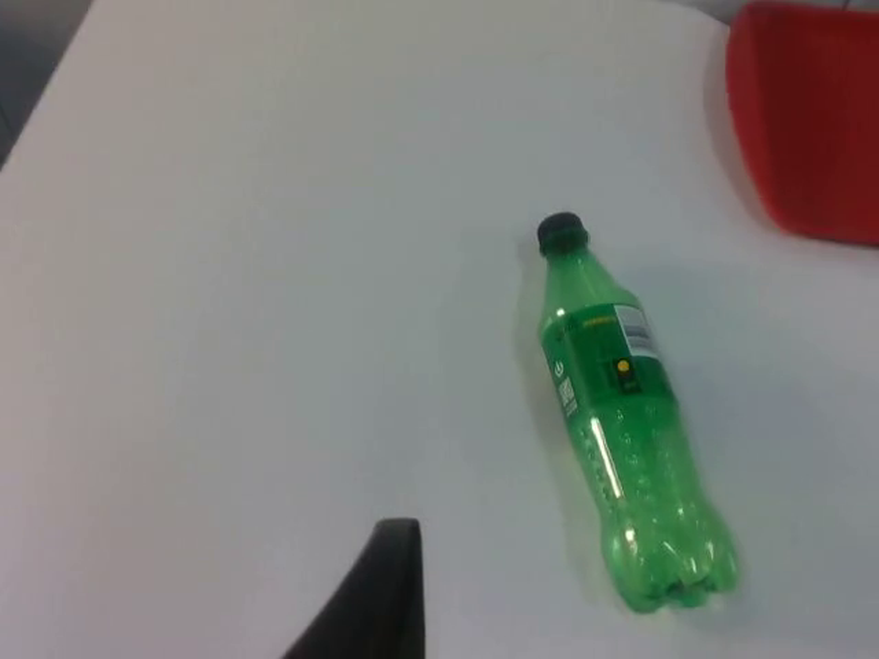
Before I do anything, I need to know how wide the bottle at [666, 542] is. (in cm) 5.7
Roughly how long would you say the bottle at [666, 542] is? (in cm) 24.1
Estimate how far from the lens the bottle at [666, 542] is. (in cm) 40.6
